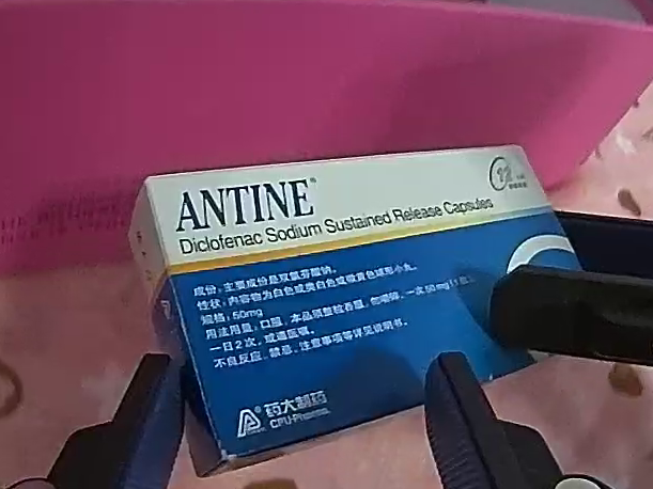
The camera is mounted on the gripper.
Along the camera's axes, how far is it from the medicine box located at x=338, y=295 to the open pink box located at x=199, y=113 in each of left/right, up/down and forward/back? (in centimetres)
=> 3.4 centimeters left, 4.1 centimeters up, 3.6 centimeters forward
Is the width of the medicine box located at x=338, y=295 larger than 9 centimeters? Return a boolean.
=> False
